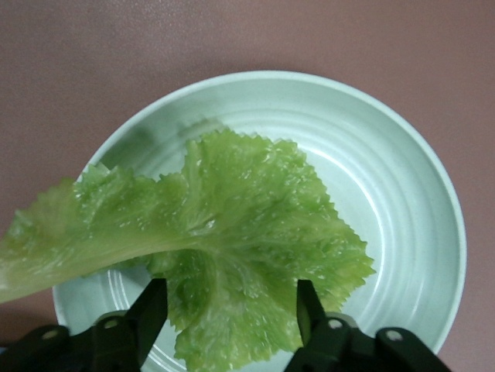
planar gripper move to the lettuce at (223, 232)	Left: 0.001 m, then up: 0.046 m.
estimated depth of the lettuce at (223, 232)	0.133 m.
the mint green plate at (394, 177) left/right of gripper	Right.
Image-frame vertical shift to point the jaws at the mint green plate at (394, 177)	Up.
